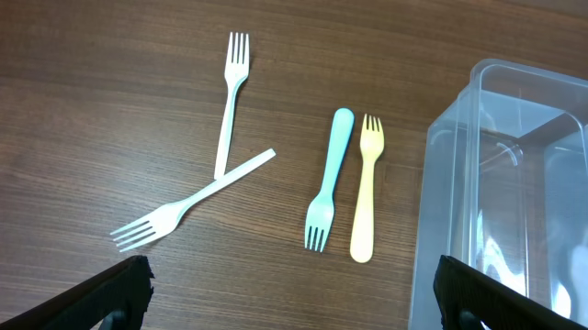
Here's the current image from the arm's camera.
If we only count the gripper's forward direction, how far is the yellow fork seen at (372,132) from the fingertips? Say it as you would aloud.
twenty-four centimetres
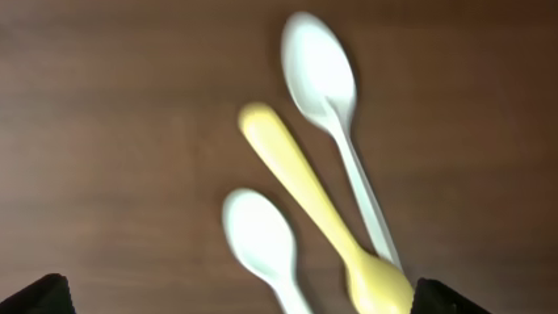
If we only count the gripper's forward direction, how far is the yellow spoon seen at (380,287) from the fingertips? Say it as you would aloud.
eleven centimetres
